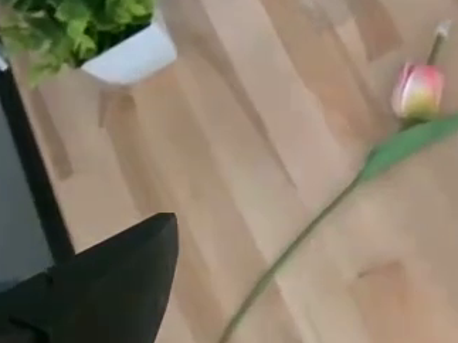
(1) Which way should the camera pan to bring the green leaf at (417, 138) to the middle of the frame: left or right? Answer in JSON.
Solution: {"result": "right"}
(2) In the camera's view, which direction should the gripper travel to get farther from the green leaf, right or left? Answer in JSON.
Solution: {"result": "left"}
